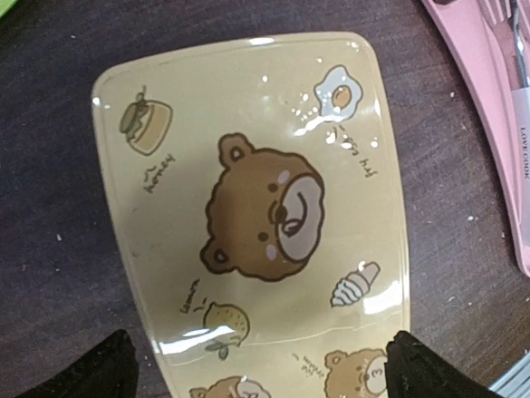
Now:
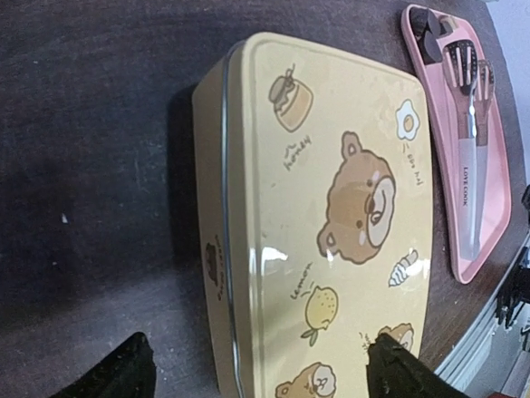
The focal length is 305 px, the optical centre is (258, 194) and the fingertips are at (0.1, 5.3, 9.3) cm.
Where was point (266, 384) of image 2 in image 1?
[178, 385]
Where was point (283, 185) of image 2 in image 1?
[146, 208]
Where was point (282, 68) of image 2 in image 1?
[131, 95]
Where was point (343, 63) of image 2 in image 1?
[213, 58]
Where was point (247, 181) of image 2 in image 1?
[111, 210]
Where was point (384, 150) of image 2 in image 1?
[296, 143]
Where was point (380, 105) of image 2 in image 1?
[284, 88]
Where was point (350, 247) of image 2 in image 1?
[253, 263]
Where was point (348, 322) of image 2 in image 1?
[271, 342]
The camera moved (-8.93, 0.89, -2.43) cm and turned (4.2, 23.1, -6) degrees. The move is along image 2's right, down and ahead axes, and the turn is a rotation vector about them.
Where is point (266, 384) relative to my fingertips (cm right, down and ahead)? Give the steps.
Same point in image 1: (178, 385)
Lens distortion: too large to triangulate
Estimated depth ~ 11.0 cm
Right of the camera ~ 0.4 cm
Down from the camera ~ 7.9 cm
Offset = (right, down, depth) - fingertips = (0.4, 7.9, 11.0) - (0.1, 5.3, 9.3) = (0.3, 2.6, 1.7) cm
Between the fingers? no
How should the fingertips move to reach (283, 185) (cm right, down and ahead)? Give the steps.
Same point in image 1: (146, 208)
Lens distortion: small
With the camera's turn undone = (146, 208) rotated by (-4.2, -23.1, 6) degrees = (-33, 215)
Parallax in x = -33 - 283 = -316 px
Pixels from centre = -33 - 258 = -291 px
Depth = (focal length * move right - pixels from centre * move ahead) / parallax = (305 * (-8.93) - (-291) * (-2.43)) / (-316) = (-2723.65 - 707.13) / (-316) = -3430.78 / (-316) = 10.9 cm
Right of the camera = (x - centre x) * depth / focal length = (283 - 258) * 10.9 / 305 = 0.9 cm
Down from the camera = (y - centre y) * depth / focal length = (185 - 194) * 10.9 / 305 = -0.3 cm
Offset = (right, down, depth) - fingertips = (0.9, -0.3, 10.9) - (0.1, 5.3, 9.3) = (0.8, -5.6, 1.6) cm
Between the fingers? no
